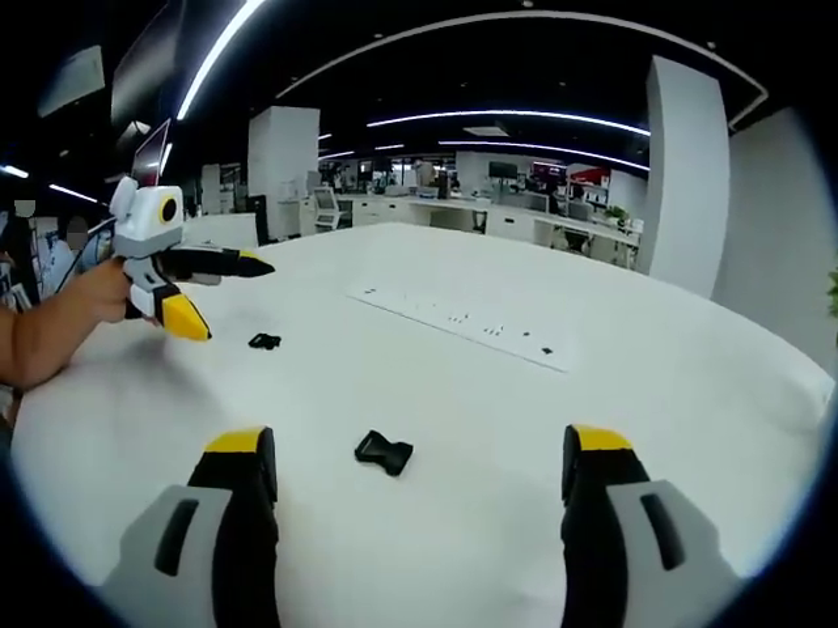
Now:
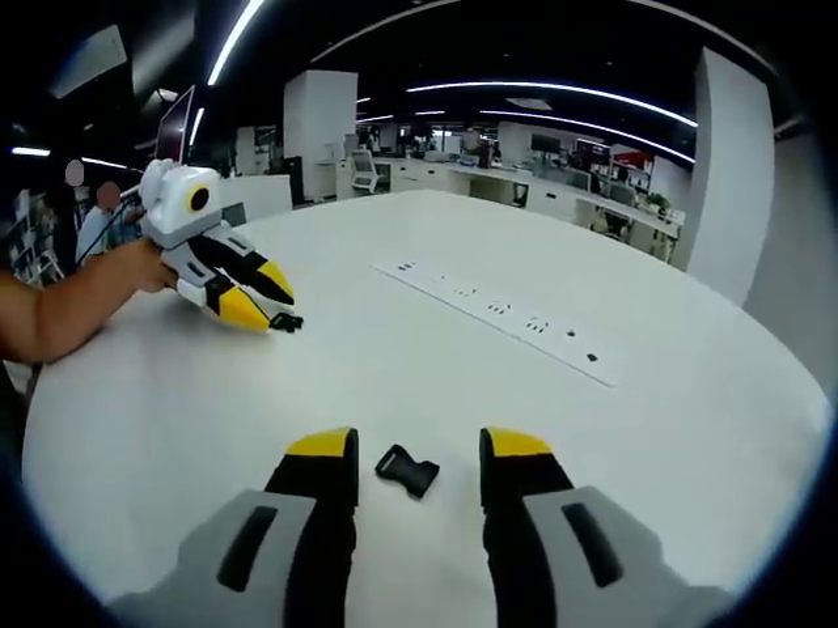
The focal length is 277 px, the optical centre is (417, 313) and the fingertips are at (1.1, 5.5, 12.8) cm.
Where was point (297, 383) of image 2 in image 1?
[277, 391]
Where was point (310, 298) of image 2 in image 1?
[285, 322]
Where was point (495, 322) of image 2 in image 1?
[454, 330]
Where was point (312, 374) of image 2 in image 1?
[290, 383]
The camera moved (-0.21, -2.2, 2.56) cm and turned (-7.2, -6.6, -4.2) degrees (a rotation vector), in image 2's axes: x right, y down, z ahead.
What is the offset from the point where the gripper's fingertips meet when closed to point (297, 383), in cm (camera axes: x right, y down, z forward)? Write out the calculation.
Match in image 1: (277, 391)
Lens distortion: noticeable, but triangulation still works here
With the camera's turn undone = (277, 391) rotated by (7.2, 6.6, 4.2) degrees = (314, 343)
Disparity in y = 343 − 383 = -40 px
Pixels from centre = 343 − 313 = 30 px
Depth = (focal length × move down − pixels from centre × move ahead) ÷ disparity = (277 × (-2.2) − 30 × 2.56) ÷ (-40) = (-609.4 − 76.8) ÷ (-40) = -686.2 ÷ (-40) = 17.2 cm
Right of the camera ≈ -8.1 cm
Down from the camera ≈ 4.8 cm
From the fingertips = (right, down, depth) − fingertips = (-8.1, 4.8, 17.2) − (1.1, 5.5, 12.8) = (-9.2, -0.7, 4.4) cm
Is that point where the fingertips would close? no
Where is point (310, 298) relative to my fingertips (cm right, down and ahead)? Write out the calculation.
Match in image 1: (285, 322)
Lens distortion: small
With the camera's turn undone = (285, 322) rotated by (7.2, 6.6, 4.2) degrees = (323, 279)
Disparity in y = 279 − 298 = -19 px
Pixels from centre = 279 − 313 = -34 px
Depth = (focal length × move down − pixels from centre × move ahead) ÷ disparity = (277 × (-2.2) − (-34) × 2.56) ÷ (-19) = (-609.4 − (-87.04)) ÷ (-19) = -522.36 ÷ (-19) = 27.5 cm
Right of the camera ≈ -11.2 cm
Down from the camera ≈ -1.5 cm
From the fingertips = (right, down, depth) − fingertips = (-11.2, -1.5, 27.5) − (1.1, 5.5, 12.8) = (-12.3, -7.0, 14.7) cm
Is that point where the fingertips would close? no
